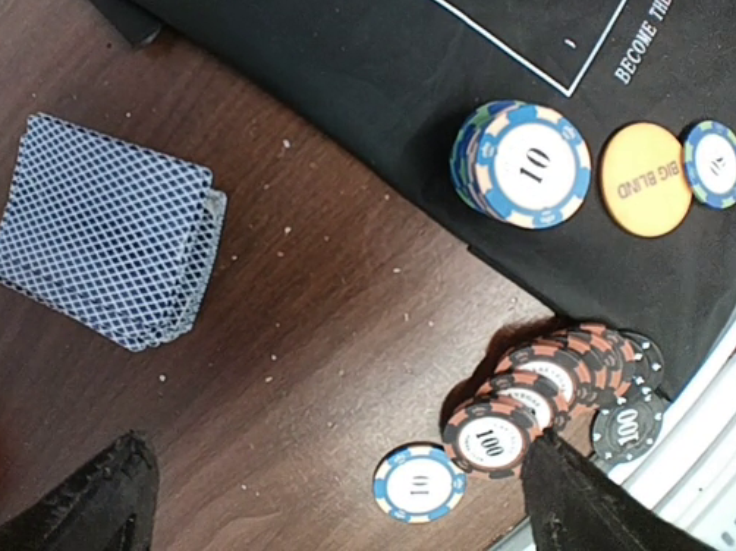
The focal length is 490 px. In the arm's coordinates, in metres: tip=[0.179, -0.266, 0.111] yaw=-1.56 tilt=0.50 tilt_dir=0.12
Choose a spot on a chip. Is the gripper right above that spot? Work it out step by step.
Chip: at (420, 485)
Spot straight below the gripper: (357, 357)
Gap right in the picture ≈ 0.027 m
Gap up in the picture ≈ -0.059 m
Picture right, in the arm's axes = (cos(yaw), sin(yaw)) = (cos(-1.56), sin(-1.56)) = (0.011, -1.000)
Picture up, in the arm's axes = (-sin(yaw), cos(yaw)) = (1.000, 0.011)
Move = gap right × picture right + gap up × picture up = 0.027 × (0.011, -1.000) + (-0.059) × (1.000, 0.011) = (-0.059, -0.028) m
New position = tip + move = (0.179, -0.266) + (-0.059, -0.028) = (0.120, -0.294) m
Length of the move = √((-0.059)² + (-0.028)²) = 0.065 m
Lined up (within 0.02 m)? 0.065 ≥ 0.02, so no
